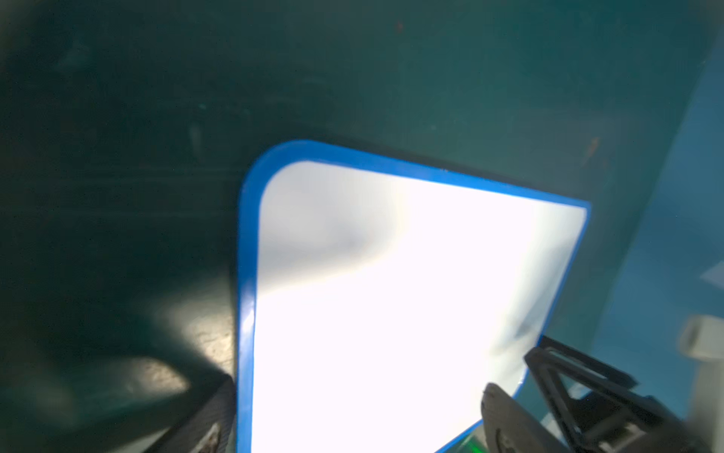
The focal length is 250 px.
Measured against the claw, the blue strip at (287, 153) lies left.
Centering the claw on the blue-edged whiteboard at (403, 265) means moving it 2.2 cm right and 2.1 cm up.
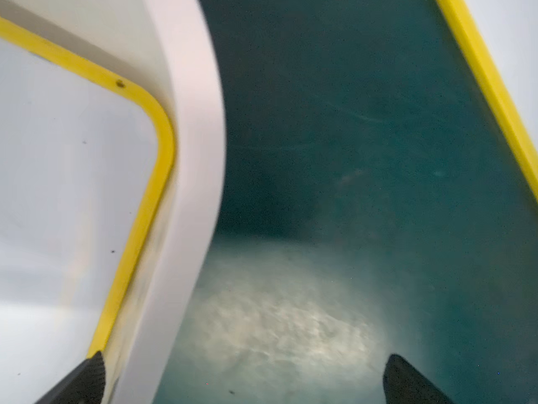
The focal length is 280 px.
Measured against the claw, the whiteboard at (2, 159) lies left.
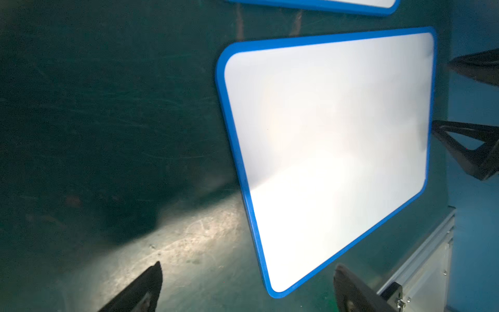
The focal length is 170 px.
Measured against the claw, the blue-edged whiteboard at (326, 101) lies right.
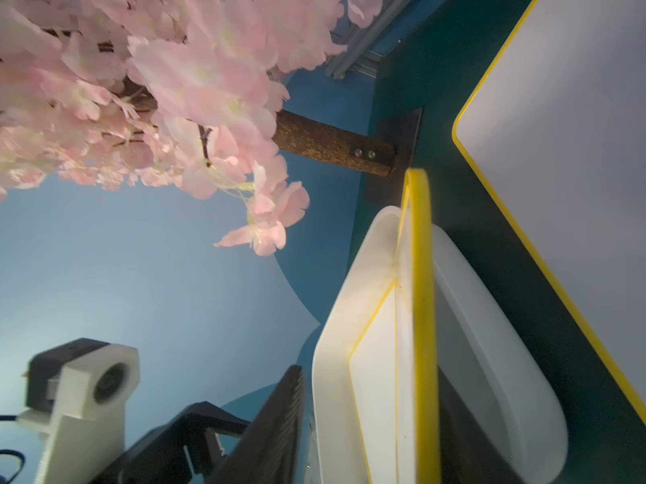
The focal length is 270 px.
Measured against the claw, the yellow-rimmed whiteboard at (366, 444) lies right.
